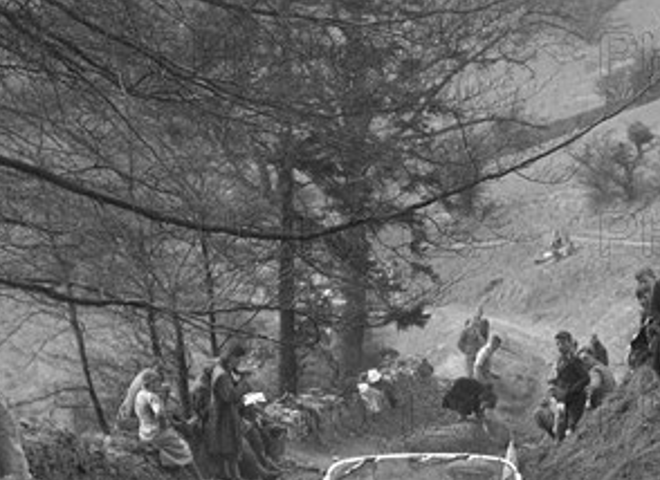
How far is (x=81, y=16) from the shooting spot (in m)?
12.1

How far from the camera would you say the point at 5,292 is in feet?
59.8

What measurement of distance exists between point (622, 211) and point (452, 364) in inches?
630

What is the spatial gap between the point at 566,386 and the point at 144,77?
14.2 m

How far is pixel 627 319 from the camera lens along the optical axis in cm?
4151

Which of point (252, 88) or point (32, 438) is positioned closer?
point (252, 88)

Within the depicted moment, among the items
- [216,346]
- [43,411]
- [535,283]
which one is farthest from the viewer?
[535,283]

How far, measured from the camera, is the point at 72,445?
18567 millimetres

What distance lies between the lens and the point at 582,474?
2021 cm

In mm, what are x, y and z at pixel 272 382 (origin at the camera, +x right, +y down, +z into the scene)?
(-1275, 3172, 37045)

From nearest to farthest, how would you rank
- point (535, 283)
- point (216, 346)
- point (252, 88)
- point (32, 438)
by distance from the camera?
point (252, 88), point (32, 438), point (216, 346), point (535, 283)

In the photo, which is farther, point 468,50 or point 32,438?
point 32,438

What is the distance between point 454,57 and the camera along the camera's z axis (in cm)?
1343

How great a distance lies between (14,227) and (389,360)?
855 inches

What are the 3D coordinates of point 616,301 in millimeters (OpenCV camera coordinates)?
(7771, 1671, 45085)

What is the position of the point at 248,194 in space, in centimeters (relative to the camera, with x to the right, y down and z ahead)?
(-99, -56, 2035)

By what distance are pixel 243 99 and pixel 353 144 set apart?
952 mm

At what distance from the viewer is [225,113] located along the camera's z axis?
12441 millimetres

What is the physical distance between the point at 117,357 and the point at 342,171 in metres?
26.7

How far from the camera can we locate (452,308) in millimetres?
55129

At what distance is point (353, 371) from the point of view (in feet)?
117

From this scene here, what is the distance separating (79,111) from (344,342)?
909 inches

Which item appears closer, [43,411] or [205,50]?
[205,50]
